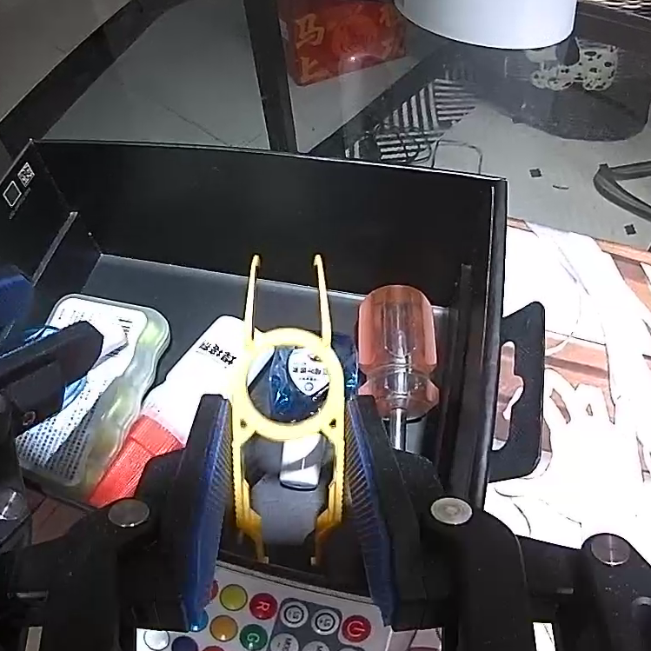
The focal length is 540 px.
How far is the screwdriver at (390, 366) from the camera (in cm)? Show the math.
Physical size ~ 2.6 cm
Edges: (359, 369), (437, 364)
Size in pixels = sqrt((437 - 359)**2 + (369 - 364)**2) = 78 px
Distance from the camera = focal length * physical size / size in pixels = 540 * 2.6 / 78 = 18.0 cm
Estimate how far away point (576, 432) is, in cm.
17.0
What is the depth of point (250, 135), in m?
0.296
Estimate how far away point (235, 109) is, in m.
0.315
